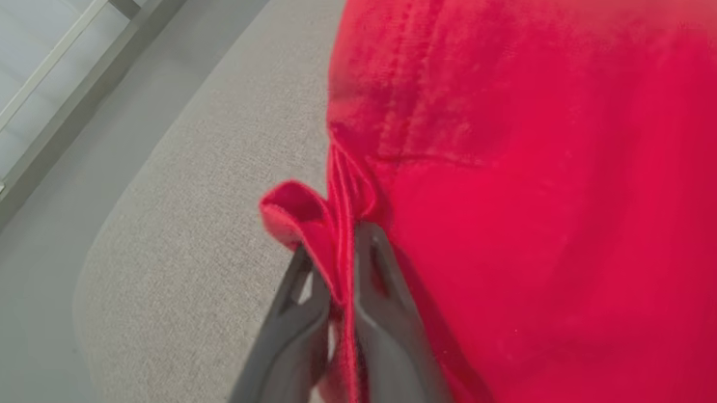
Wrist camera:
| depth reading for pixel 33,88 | 1.7 metres. |
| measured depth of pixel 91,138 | 1.7 metres. |
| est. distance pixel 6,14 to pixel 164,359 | 1.9 metres. |
